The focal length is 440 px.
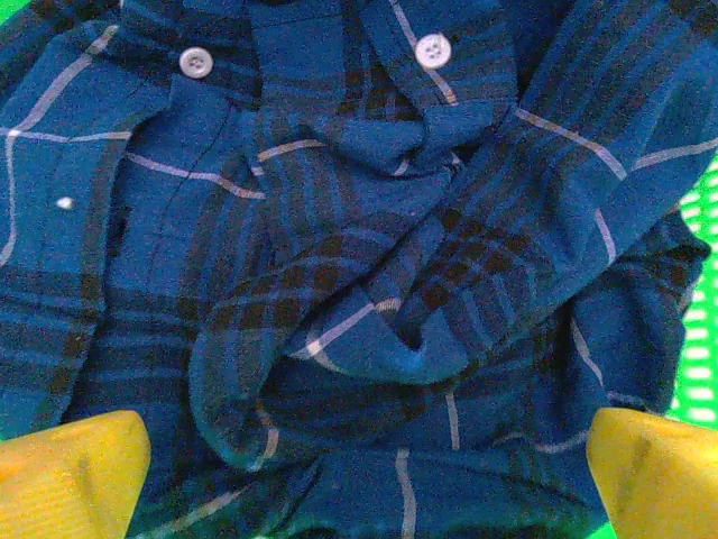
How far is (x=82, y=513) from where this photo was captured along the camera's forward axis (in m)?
0.07

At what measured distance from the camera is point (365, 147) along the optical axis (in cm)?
13.2

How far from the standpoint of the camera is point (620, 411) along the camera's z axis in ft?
0.28

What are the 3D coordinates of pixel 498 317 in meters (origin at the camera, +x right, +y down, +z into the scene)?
(0.036, 0.013, 0.115)

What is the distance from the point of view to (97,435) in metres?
0.08

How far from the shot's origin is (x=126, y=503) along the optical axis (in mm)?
87

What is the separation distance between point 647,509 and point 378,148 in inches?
4.15

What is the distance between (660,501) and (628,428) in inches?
0.48

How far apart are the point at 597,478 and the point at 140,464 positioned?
0.316 feet

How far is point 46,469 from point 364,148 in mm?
105

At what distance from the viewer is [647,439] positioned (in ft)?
0.25

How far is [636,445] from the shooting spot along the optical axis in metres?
0.08

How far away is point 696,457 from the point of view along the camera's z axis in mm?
68

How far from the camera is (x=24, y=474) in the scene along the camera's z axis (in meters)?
0.07

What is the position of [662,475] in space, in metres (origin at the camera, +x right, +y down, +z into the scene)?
(0.050, 0.034, 0.072)

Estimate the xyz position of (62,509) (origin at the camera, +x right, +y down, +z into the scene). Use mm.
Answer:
(-47, 38, 70)
